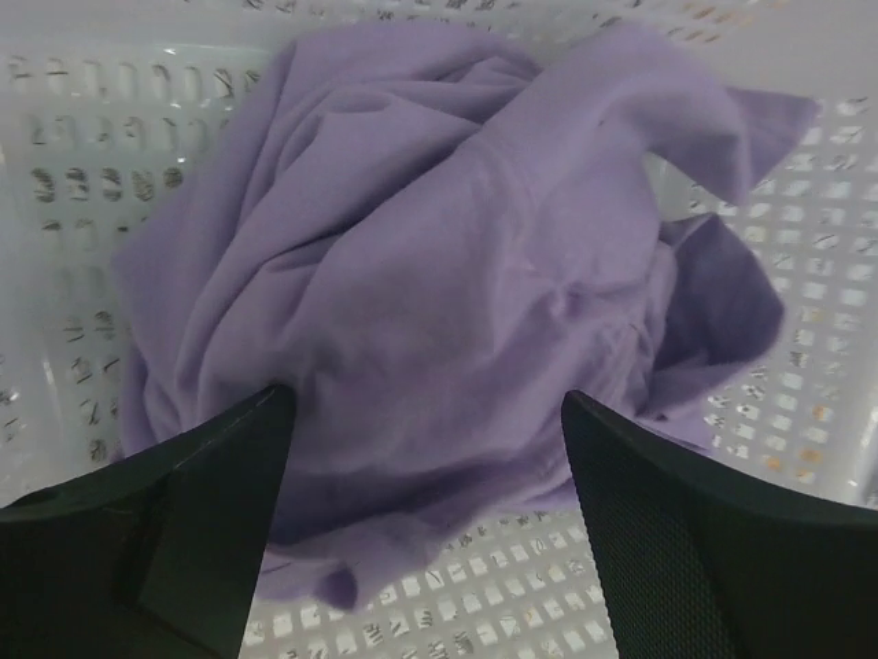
Prompt: How far would my fingertips travel in a straight line to get to the basket at <82, 165>? Measure in inches.
Response: 5.4

Prompt: sideways offset the t-shirt at <453, 261> vs gripper
Measure in inches. Positive means left.
Response: -0.3

